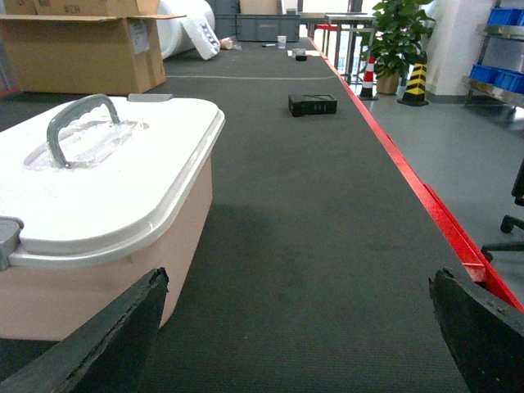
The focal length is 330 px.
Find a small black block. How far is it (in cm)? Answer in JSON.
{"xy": [311, 103], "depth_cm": 97.7}
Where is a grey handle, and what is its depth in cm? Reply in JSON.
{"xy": [73, 112], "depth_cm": 32.5}
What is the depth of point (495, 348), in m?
0.07
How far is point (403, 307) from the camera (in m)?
0.37
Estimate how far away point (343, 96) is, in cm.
118.9
